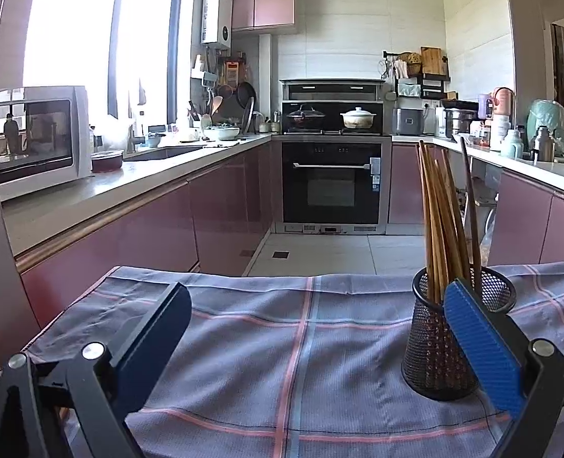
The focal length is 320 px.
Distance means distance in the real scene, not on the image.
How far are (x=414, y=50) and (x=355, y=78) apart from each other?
640mm

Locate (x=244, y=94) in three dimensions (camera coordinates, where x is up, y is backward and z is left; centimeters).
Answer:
(118.6, -262.4, 35.9)

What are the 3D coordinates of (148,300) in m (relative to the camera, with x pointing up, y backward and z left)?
(-0.095, -0.379, 0.174)

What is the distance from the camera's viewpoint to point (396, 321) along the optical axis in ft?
1.096

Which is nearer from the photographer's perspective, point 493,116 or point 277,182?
point 493,116

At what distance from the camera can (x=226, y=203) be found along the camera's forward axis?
1.482 m

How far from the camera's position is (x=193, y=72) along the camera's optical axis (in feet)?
6.825

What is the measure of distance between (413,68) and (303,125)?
45.52 inches

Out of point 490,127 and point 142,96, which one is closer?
point 142,96

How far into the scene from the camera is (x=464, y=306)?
0.093m

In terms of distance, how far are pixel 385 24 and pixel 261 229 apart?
2.123 meters

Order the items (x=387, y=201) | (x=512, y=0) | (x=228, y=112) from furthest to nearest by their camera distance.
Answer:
(x=228, y=112), (x=387, y=201), (x=512, y=0)

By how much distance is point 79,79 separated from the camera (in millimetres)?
1183

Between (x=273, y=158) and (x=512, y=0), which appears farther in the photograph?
(x=273, y=158)

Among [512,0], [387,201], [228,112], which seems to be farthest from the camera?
[228,112]

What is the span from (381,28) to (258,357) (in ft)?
9.674

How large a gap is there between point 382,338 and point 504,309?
0.474ft

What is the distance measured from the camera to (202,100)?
7.386ft

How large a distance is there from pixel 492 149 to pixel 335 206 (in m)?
1.280

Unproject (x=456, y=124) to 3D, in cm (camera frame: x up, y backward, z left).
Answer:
(68.4, -180.7, -116.6)

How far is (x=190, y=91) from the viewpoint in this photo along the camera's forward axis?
6.967 ft

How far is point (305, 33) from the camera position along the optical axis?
2.479m

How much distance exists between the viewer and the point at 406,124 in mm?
2209
